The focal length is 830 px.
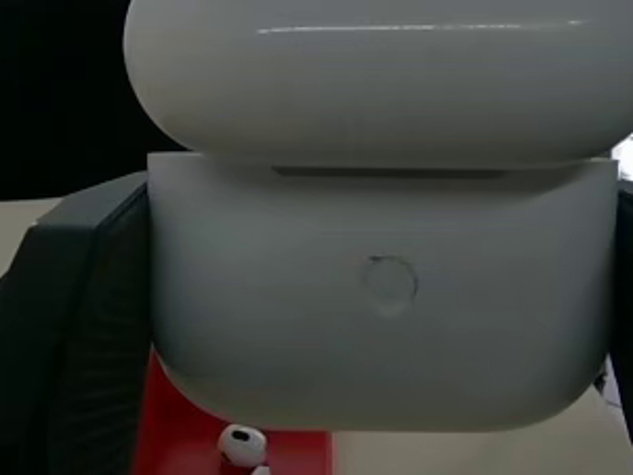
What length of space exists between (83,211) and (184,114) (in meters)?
0.02

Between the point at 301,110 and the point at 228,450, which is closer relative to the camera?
the point at 301,110

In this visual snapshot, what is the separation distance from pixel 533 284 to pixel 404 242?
0.045 feet

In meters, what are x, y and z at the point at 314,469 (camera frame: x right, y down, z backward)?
(-0.001, 0.101, -0.372)

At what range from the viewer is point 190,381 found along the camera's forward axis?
9.5 centimetres

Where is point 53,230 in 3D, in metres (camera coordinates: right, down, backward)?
(-0.026, -0.001, -0.081)

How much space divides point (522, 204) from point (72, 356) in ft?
0.15

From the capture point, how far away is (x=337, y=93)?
7.8cm

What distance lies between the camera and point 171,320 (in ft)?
0.30

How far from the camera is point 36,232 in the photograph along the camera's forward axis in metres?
0.08

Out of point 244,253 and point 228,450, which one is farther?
point 228,450

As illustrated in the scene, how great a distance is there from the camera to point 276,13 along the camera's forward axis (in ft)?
0.26

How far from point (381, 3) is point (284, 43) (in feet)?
0.03

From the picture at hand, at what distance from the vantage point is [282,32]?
0.08 meters

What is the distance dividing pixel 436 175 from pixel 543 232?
0.01 m

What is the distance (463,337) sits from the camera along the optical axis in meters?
0.09

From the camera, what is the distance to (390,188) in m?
0.09

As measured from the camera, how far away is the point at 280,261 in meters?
0.09

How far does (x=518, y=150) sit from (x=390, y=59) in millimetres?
16

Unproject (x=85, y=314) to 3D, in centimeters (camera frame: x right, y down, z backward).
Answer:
(-2.0, 0.7, -7.3)
